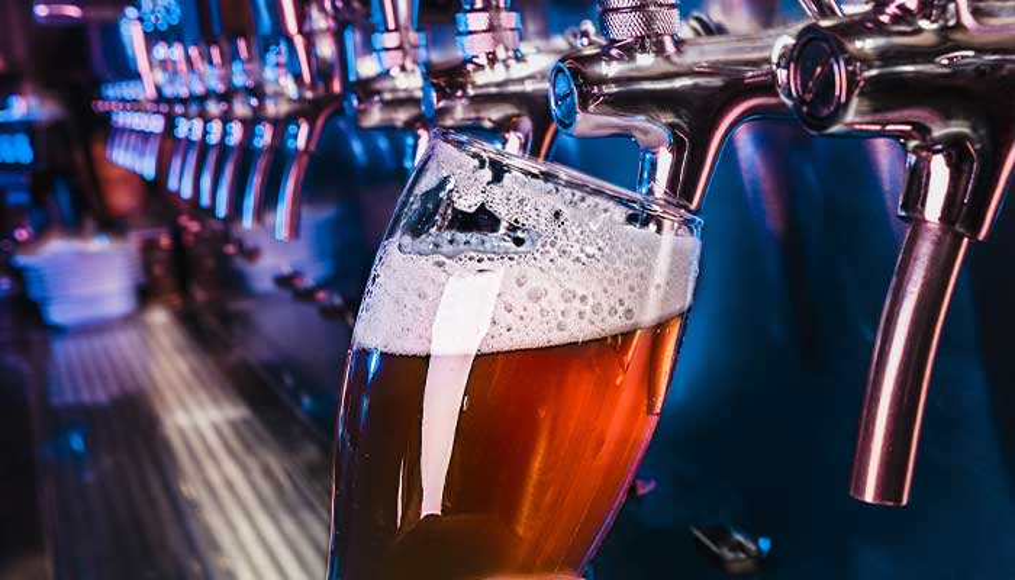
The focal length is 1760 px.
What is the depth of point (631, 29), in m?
0.581
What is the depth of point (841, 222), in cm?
73.3
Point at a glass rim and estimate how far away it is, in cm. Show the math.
Location: (573, 177)
Opposite edges: (431, 131), (703, 221)
Apparent span = √((703 - 431)² + (221 - 131)²) = 287 px
Physical span ≈ 8.6 cm
Depth = focal length × physical span / apparent span = 1760 × 8.6 / 287 = 52.7 cm
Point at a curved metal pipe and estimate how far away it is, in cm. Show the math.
Location: (905, 363)
Opposite edges: (873, 502), (937, 224)
Apparent span = √((937 - 873)² + (502 - 224)²) = 285 px
Physical span ≈ 7.6 cm
Depth = focal length × physical span / apparent span = 1760 × 7.6 / 285 = 46.9 cm
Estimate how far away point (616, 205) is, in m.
0.522
